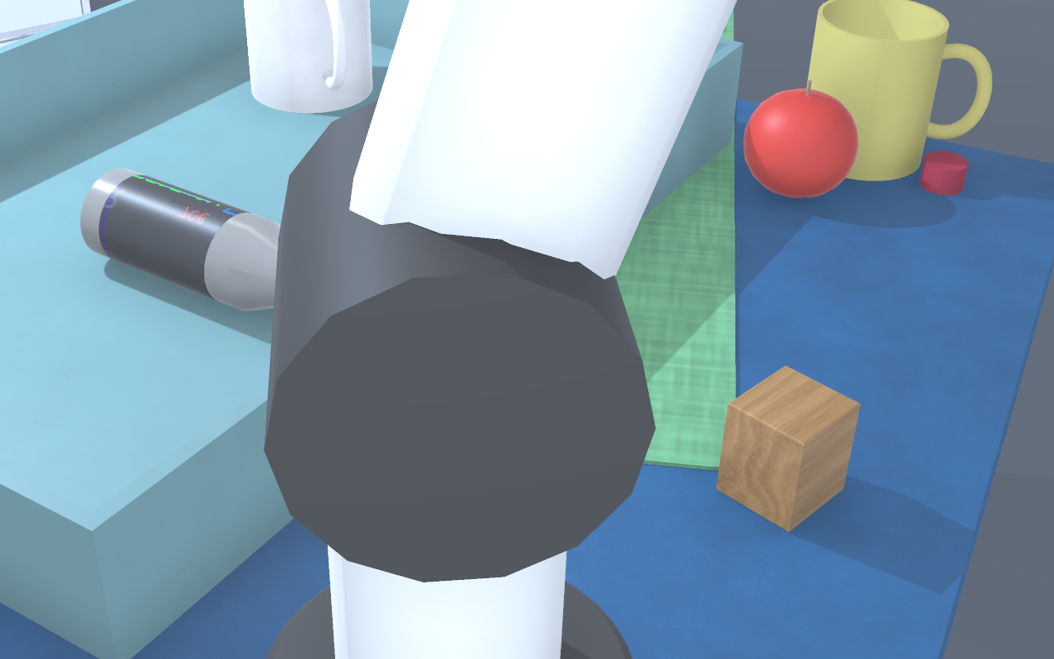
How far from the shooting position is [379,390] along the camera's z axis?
37.8 cm

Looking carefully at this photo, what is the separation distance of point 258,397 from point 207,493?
4.7cm

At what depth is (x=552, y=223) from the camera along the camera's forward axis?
376mm

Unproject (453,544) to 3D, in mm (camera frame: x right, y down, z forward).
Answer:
(-22, 64, 412)

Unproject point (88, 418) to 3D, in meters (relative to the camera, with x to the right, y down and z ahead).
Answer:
(-0.222, 0.045, 0.701)

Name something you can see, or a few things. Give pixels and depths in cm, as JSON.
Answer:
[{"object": "mug", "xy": [309, 53], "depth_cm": 98.6}, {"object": "block", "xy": [786, 446], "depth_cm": 63.1}]

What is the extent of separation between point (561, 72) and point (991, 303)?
1.801ft

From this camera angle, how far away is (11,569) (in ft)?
1.89

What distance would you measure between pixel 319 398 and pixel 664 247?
51.7cm

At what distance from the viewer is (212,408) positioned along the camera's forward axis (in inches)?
28.00

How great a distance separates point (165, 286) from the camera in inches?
31.81

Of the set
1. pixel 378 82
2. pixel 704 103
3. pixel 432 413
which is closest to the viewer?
pixel 432 413

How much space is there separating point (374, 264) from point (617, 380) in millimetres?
74

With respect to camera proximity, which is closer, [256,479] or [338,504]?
[338,504]

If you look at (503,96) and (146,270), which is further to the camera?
(146,270)

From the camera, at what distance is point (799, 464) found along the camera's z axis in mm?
629

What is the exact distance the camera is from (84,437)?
2.257ft

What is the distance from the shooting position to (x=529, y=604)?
0.46 m
